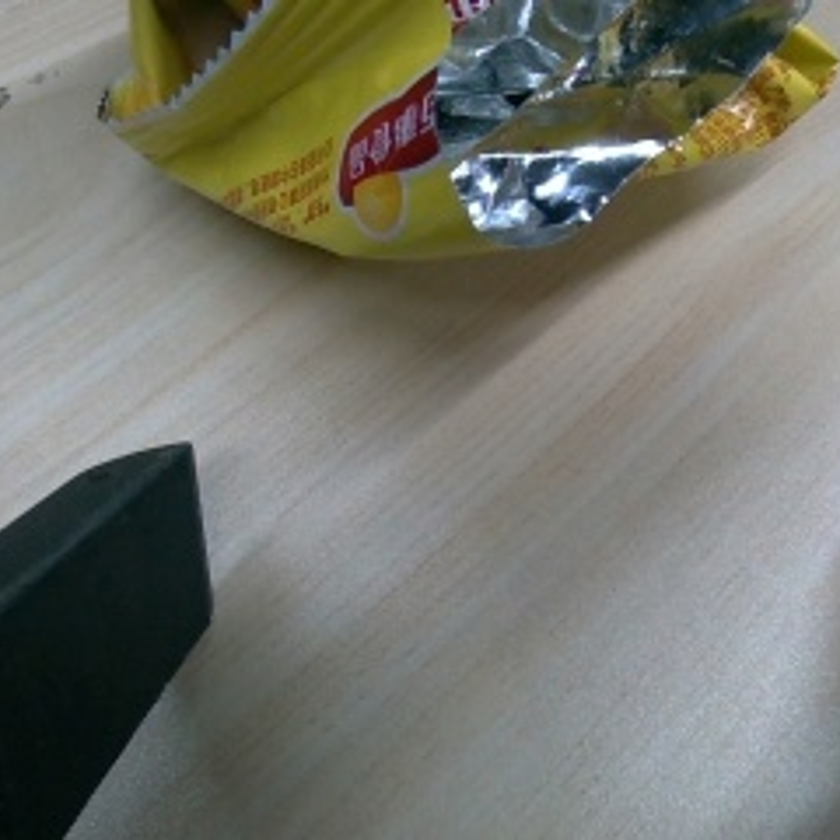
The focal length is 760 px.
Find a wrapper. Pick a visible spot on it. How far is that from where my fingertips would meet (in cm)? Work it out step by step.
Where the fingertips would meet: pixel (572, 470), depth ≈ 11.4 cm
Wrapper: pixel (397, 127), depth ≈ 7.3 cm
Forward = object depth − fingertip depth = 7.3 − 11.4 = -4.1 cm
Right of the fingertips ≈ -2.0 cm
Down from the fingertips ≈ -3.6 cm
Total distance = √(forward² + right² + down²) = √((-4.1)² + (-2.0)² + (-3.6)²) = 5.8 cm
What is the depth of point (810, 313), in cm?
11.8
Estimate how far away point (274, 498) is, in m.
0.104
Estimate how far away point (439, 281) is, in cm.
12.0
